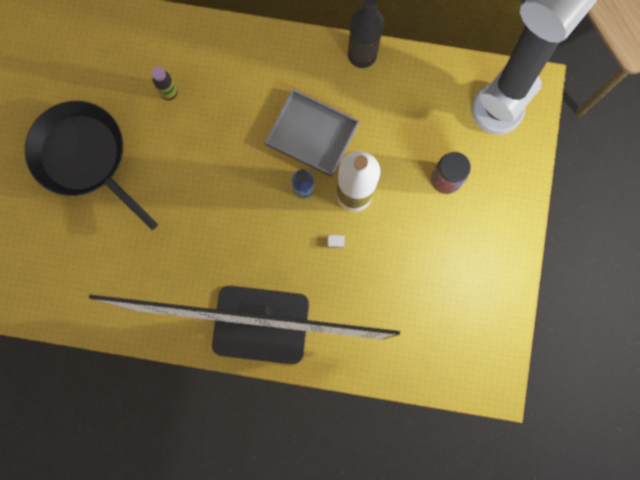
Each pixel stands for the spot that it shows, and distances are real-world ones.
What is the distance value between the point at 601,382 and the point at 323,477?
100.5 cm

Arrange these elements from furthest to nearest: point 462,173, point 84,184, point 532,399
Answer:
point 532,399 → point 84,184 → point 462,173

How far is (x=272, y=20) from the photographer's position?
77.03 inches

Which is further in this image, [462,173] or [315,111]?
[315,111]

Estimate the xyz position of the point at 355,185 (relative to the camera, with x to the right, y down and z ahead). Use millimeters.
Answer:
(76, -117, 1639)

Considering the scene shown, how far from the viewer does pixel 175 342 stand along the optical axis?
6.007 feet

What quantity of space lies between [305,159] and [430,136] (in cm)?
31.7

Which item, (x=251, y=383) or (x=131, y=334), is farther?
(x=251, y=383)

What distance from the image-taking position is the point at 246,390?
262.3 cm

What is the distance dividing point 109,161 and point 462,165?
2.817 ft

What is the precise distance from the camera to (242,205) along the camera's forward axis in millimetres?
1883

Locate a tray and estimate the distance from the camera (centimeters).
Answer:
(312, 132), 190.9 centimeters

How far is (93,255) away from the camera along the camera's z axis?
6.110ft

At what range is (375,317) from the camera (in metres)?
1.842

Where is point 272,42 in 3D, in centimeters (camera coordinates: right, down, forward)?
(-12.1, -50.2, 194.7)

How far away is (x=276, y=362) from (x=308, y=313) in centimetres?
13.8

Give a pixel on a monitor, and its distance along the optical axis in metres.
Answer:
(252, 335), 1.824 metres

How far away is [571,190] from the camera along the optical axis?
2.735 meters

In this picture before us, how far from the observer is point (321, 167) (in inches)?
74.61
